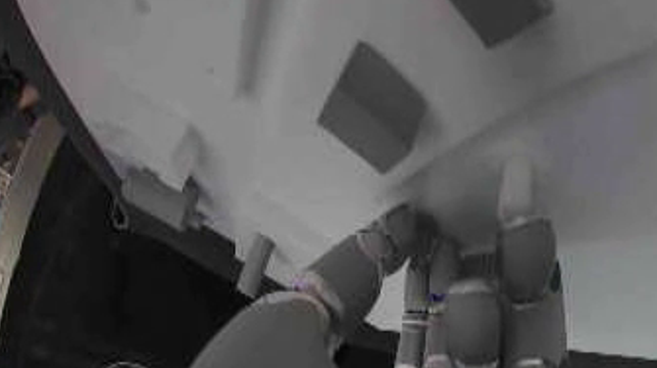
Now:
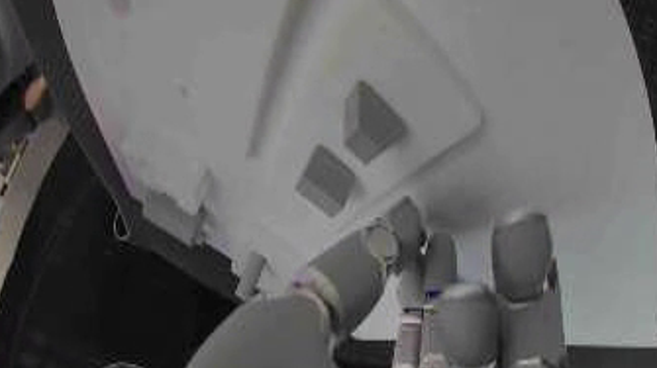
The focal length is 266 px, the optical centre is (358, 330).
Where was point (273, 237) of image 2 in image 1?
[281, 214]
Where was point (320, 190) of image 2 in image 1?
[367, 124]
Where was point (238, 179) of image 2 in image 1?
[232, 136]
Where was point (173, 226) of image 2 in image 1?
[160, 206]
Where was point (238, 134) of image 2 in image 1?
[225, 58]
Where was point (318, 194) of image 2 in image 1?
[362, 132]
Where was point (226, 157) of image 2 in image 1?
[213, 106]
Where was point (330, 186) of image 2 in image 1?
[384, 119]
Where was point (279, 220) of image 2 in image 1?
[289, 190]
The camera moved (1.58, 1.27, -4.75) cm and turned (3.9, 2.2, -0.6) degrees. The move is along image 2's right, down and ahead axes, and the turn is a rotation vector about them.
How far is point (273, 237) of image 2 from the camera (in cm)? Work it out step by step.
In image 1: (281, 214)
Lens distortion: too large to triangulate
Estimated depth ≈ 20.6 cm
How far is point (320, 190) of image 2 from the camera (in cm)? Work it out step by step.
In image 1: (367, 124)
Lens distortion: too large to triangulate
Estimated depth ≈ 10.3 cm
